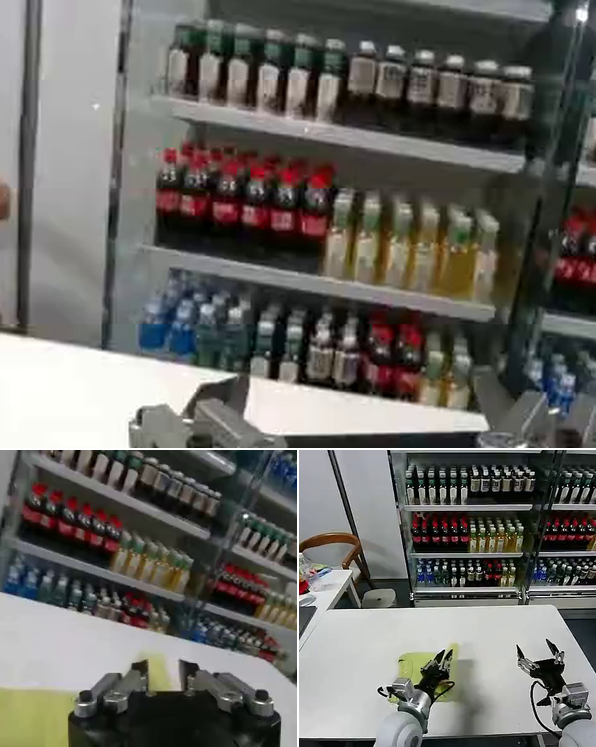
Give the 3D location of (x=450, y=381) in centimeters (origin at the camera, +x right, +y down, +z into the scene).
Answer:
(38.2, 39.0, 134.7)

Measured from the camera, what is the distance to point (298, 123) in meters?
1.332

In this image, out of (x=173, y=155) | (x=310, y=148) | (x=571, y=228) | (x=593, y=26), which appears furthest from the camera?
(x=310, y=148)

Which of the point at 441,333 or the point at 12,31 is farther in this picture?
the point at 12,31

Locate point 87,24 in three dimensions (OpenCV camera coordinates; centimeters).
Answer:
(-69.1, -65.2, 197.4)

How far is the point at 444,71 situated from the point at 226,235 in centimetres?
65.1

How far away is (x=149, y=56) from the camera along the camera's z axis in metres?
1.355

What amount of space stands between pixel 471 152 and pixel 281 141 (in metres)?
0.605

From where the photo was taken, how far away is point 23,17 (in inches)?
79.15

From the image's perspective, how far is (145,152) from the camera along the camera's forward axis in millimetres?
1529

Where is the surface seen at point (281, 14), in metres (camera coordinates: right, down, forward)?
(-0.042, -0.592, 1.656)

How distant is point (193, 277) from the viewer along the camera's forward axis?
1665 millimetres

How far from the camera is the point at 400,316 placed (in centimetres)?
147.1

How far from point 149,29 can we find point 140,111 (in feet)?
0.610

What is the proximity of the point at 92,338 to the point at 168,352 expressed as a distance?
799 mm

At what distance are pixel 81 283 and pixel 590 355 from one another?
170.7 centimetres

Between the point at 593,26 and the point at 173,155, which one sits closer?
the point at 593,26

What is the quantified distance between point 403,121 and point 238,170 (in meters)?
0.420

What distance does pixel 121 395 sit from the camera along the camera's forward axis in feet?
1.888

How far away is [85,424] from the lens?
20.37 inches

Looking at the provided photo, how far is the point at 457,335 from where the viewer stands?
4.834ft

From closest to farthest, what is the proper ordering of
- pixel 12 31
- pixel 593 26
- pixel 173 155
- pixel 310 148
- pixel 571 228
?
pixel 593 26, pixel 571 228, pixel 173 155, pixel 310 148, pixel 12 31

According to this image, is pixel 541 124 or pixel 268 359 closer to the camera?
pixel 541 124
